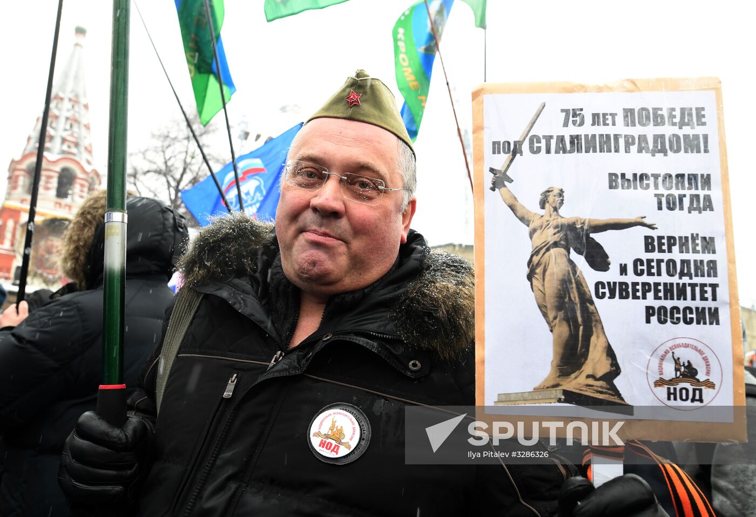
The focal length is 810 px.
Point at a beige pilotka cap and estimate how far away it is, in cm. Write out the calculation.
Location: (366, 105)
Endpoints: (333, 94), (404, 122)
Apparent span = sqrt((404 - 333)^2 + (122 - 94)^2) = 76 px
Actual span: about 10.0 cm
Depth = focal length * actual span / apparent span = 810 * 10.0 / 76 = 106.6 cm
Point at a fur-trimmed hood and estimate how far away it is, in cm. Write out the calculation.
Location: (410, 311)
Endpoints: (194, 241), (473, 311)
Apparent span = sqrt((473 - 194)^2 + (311 - 241)^2) = 288 px
Actual span: about 34.9 cm
Depth = focal length * actual span / apparent span = 810 * 34.9 / 288 = 98.2 cm
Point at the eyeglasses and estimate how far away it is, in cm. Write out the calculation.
Location: (345, 181)
Endpoints: (285, 169), (406, 189)
Apparent span = sqrt((406 - 285)^2 + (189 - 169)^2) = 123 px
Actual span: about 15.4 cm
Depth = focal length * actual span / apparent span = 810 * 15.4 / 123 = 101.4 cm
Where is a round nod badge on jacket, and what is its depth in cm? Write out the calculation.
Location: (339, 434)
Endpoints: (315, 456), (362, 412)
Apparent span = sqrt((362 - 315)^2 + (456 - 412)^2) = 64 px
Actual span: about 6.9 cm
Depth = focal length * actual span / apparent span = 810 * 6.9 / 64 = 87.3 cm
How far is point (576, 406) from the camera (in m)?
0.758
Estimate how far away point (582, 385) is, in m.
0.761
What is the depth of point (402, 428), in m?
0.870
